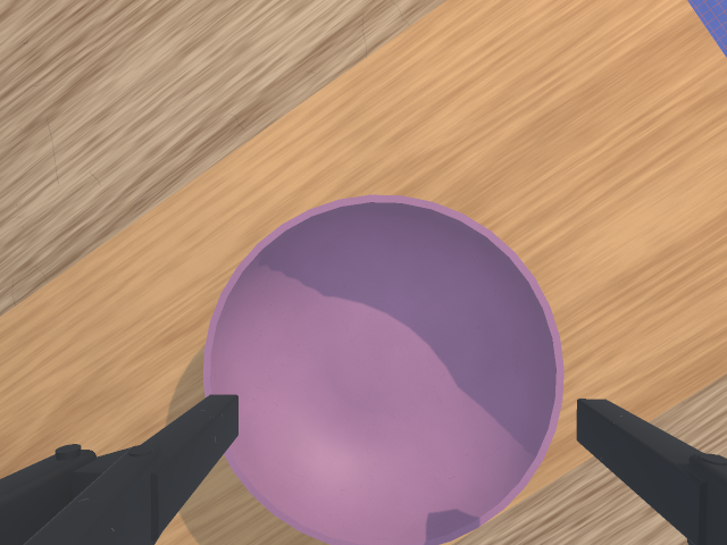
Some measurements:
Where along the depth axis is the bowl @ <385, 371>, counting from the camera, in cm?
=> about 22.3 cm
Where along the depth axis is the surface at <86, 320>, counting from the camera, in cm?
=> about 23.5 cm
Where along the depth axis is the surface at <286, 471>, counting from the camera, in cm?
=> about 20.6 cm
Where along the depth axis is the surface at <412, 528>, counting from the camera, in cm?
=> about 19.4 cm
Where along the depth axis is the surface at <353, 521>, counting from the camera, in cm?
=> about 19.8 cm
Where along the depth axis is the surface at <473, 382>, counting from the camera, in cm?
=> about 21.8 cm
